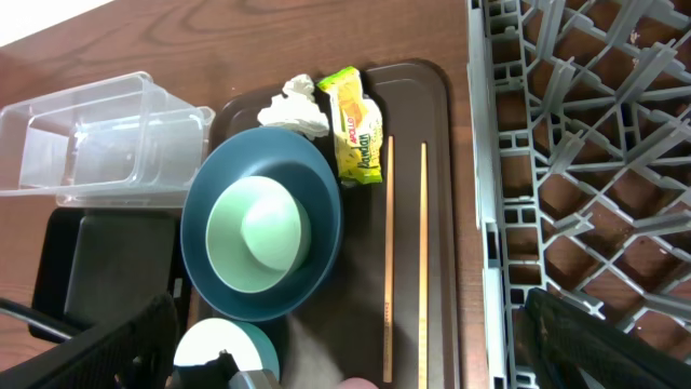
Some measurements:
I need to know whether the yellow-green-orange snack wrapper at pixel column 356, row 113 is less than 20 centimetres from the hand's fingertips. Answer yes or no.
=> no
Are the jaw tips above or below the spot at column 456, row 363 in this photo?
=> above
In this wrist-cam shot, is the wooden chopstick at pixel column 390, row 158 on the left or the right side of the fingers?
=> right
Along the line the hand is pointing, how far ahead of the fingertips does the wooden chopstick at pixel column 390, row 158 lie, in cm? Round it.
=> 27 centimetres
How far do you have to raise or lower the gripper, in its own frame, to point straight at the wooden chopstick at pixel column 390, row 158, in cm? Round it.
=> down: 5 centimetres
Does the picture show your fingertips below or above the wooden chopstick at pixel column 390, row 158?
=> below
